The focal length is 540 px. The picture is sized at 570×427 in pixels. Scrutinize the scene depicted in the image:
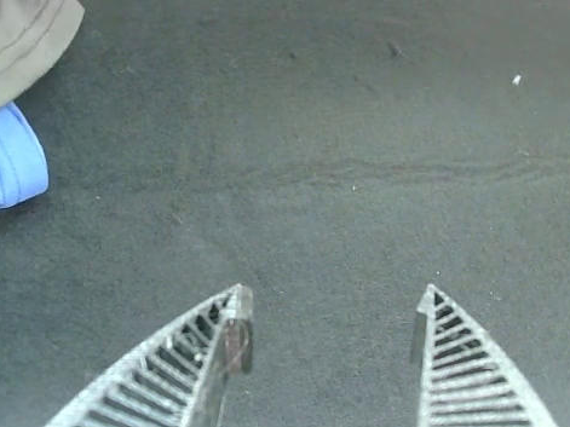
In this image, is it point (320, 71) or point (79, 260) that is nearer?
point (79, 260)

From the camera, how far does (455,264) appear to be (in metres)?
0.290

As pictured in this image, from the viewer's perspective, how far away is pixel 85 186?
246 mm

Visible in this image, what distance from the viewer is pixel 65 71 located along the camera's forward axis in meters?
0.274

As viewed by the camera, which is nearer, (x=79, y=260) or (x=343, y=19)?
(x=79, y=260)

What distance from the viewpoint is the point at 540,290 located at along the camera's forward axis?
0.298 m

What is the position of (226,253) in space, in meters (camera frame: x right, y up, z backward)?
(-0.027, -0.018, -0.251)

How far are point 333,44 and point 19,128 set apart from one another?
0.198m

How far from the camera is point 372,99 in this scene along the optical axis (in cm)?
33.2

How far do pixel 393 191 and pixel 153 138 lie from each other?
131mm

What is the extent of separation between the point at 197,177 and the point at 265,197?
0.114 feet

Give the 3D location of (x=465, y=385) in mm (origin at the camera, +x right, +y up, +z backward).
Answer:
(32, -30, -95)

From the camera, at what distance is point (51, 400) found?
20.1 cm

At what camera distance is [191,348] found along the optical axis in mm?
108

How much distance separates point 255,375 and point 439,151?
0.588 feet

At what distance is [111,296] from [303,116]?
146 mm

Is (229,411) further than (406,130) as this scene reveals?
No

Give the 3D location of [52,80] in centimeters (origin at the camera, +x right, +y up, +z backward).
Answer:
(-11.3, 6.5, -26.9)

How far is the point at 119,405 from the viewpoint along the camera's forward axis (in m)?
0.092

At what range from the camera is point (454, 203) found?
0.311m

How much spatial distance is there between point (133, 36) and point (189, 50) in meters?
0.030
